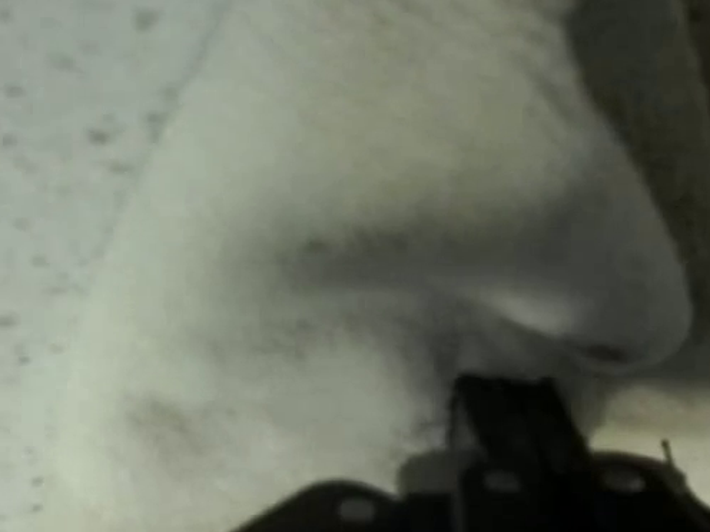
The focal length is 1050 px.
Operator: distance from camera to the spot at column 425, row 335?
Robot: 153 mm
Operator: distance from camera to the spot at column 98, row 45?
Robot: 117 mm
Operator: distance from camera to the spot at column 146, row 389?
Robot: 155 mm
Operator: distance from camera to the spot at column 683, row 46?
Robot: 134 mm
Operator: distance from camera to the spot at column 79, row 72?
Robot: 119 mm
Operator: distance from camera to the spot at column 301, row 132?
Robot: 127 mm
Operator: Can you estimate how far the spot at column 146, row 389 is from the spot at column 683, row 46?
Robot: 88 mm
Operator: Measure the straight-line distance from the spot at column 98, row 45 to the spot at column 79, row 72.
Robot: 4 mm
